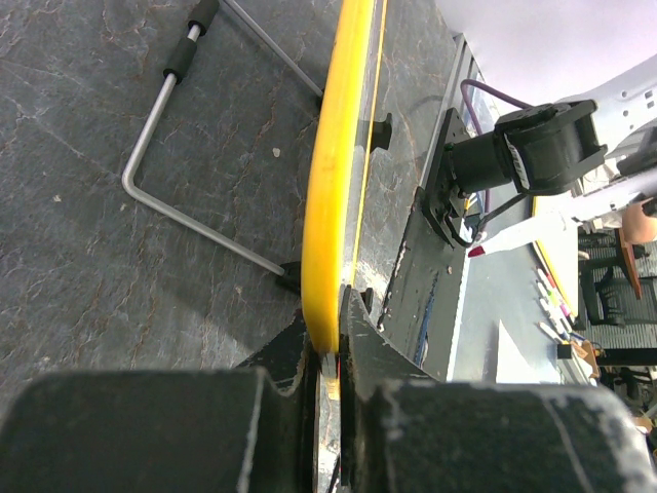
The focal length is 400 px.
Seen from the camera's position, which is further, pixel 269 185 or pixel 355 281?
pixel 355 281

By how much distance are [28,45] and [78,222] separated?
7.6 centimetres

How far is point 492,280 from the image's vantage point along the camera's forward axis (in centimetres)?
54.5

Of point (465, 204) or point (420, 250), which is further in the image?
point (465, 204)

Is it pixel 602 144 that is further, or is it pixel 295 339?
pixel 602 144

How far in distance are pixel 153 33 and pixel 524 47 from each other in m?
0.639

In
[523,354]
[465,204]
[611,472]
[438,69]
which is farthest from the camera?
[523,354]

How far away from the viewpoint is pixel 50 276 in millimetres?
158

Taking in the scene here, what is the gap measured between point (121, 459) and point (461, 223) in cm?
47.4

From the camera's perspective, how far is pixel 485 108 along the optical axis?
680 mm

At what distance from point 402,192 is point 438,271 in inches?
3.66

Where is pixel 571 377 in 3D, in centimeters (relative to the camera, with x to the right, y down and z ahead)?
(45.0, 24.7, 75.9)

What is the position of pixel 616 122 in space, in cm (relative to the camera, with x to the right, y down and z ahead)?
(26.8, -11.9, 37.9)

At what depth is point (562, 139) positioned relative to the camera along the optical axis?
0.372 metres

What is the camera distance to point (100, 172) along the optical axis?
0.179 metres

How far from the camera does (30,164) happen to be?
0.159 meters

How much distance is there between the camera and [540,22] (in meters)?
0.619

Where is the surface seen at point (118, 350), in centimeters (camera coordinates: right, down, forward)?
(-9.3, 4.4, 17.2)

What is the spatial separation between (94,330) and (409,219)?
0.975 ft

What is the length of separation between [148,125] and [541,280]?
2.373 ft

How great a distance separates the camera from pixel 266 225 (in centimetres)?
25.1

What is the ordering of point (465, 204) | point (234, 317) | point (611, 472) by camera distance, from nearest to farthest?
point (611, 472) → point (234, 317) → point (465, 204)

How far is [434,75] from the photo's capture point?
529 mm
